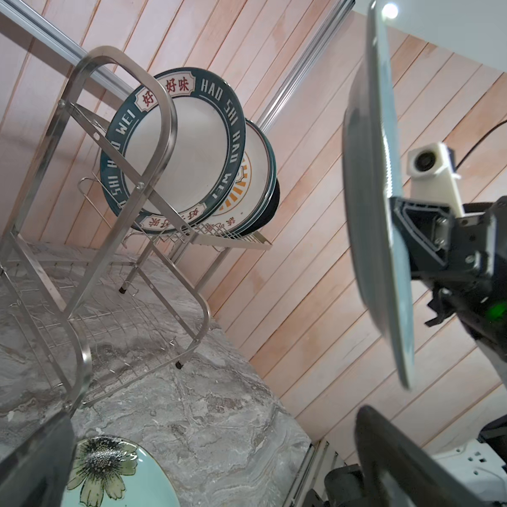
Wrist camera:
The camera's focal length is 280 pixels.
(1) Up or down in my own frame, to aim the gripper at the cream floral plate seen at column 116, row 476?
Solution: Down.
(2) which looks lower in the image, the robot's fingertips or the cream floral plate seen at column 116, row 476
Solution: The cream floral plate seen at column 116, row 476.
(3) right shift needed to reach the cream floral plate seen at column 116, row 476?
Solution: No
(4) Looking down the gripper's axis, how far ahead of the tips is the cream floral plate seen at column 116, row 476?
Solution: About 15.0 centimetres.
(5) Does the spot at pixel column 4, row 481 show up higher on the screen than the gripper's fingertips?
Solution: No.
